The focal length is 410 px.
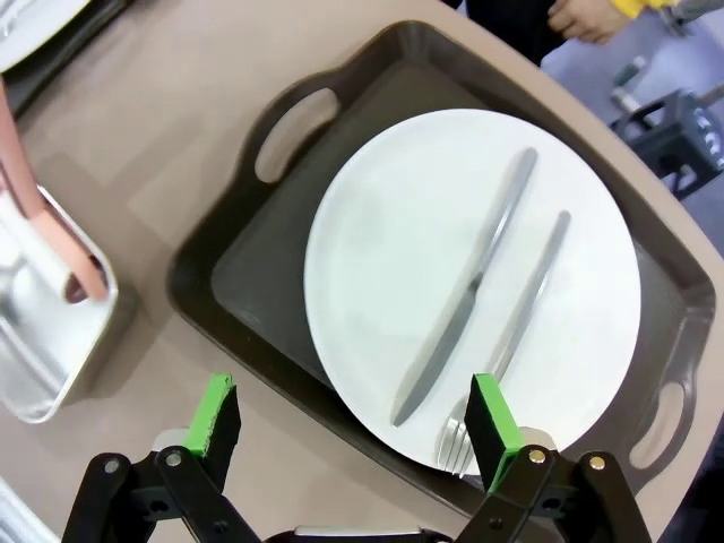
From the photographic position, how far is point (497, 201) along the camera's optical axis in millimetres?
294

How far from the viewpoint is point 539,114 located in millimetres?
302

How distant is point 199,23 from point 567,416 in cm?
43.8

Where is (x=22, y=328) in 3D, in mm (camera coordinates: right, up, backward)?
(-267, -39, -239)

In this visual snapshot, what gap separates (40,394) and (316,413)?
0.212 metres

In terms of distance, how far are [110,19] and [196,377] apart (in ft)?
1.107

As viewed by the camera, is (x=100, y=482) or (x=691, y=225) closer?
(x=100, y=482)

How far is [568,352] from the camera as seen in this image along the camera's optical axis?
0.281 meters

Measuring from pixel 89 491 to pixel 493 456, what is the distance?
0.109 meters

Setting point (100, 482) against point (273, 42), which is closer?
point (100, 482)

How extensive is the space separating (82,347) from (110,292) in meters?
0.085

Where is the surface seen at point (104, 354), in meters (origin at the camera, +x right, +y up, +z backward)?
(-0.173, -0.051, -0.234)

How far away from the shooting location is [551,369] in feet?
0.917

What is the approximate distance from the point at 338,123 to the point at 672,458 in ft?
1.330

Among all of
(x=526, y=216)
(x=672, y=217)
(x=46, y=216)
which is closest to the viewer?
(x=46, y=216)

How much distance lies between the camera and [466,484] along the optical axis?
26.3 centimetres

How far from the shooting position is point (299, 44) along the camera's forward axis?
0.295 meters

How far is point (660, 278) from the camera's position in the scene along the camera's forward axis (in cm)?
30.7

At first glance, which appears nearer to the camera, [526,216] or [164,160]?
[164,160]

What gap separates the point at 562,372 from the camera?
278 millimetres

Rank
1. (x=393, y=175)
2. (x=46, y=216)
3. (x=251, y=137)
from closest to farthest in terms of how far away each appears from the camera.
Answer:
(x=46, y=216)
(x=251, y=137)
(x=393, y=175)

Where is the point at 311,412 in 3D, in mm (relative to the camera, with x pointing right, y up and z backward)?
(-32, -82, -242)

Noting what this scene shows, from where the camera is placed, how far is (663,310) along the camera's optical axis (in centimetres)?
30.3
